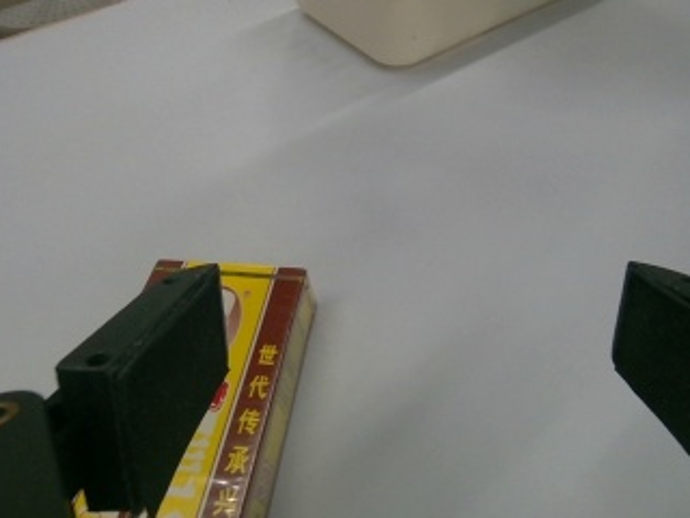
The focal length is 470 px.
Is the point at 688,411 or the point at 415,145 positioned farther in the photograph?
the point at 415,145

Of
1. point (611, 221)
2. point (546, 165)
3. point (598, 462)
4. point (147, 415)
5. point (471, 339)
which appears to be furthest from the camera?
point (546, 165)

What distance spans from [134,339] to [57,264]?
17.9cm

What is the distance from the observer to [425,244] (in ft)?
0.660

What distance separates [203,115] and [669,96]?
0.863ft

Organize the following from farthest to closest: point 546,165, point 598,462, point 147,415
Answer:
1. point 546,165
2. point 598,462
3. point 147,415

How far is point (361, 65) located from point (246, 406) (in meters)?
0.229

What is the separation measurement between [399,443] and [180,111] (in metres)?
0.229

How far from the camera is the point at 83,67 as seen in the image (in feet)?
1.071

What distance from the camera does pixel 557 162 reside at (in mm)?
223

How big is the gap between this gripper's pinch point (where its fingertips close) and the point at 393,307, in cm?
7.2

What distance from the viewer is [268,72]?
0.300 m

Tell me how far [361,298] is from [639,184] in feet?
0.463

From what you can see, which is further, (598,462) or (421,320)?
(421,320)

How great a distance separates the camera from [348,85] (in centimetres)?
28.3

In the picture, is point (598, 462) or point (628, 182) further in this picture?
point (628, 182)

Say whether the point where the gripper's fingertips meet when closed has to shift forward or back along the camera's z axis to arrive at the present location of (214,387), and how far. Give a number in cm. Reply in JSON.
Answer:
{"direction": "back", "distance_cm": 2.0}

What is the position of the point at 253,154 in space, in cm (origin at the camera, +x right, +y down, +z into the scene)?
(-4.8, -5.6, 25.2)

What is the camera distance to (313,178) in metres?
0.235

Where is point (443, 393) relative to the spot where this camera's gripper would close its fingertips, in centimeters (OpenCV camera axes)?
(1.9, 3.9, 4.8)

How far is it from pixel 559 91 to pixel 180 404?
0.262 meters

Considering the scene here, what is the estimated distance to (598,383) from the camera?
0.156m

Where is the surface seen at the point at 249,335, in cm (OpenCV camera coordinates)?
(-3.1, 2.5, 15.6)

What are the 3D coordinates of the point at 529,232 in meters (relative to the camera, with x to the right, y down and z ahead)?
(0.080, -0.012, 0.199)

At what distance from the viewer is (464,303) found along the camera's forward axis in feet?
0.596

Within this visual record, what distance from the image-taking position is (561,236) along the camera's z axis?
19.6cm

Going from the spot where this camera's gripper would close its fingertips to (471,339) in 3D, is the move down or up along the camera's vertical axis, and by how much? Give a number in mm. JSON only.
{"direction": "down", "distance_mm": 22}
